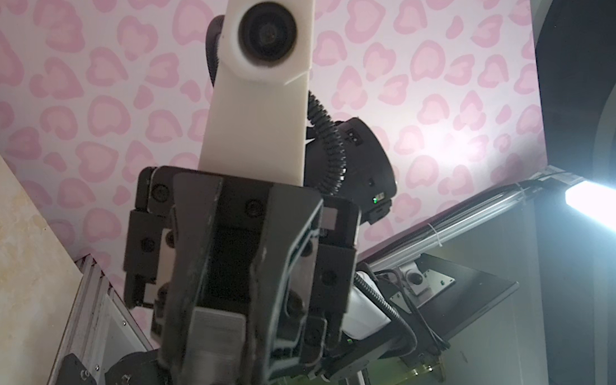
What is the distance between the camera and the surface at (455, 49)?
Around 77.7 centimeters.

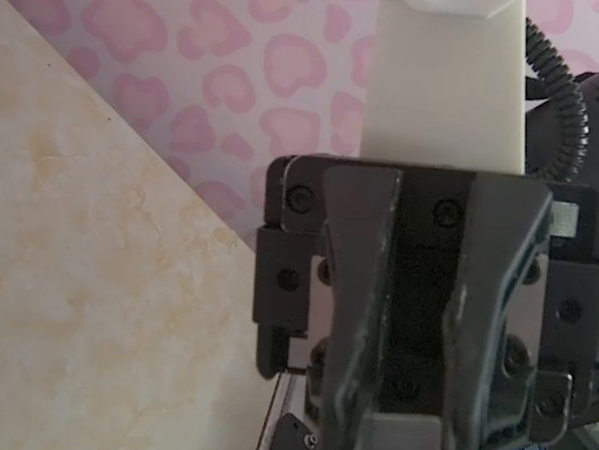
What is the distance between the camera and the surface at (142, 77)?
Around 72.3 centimeters.

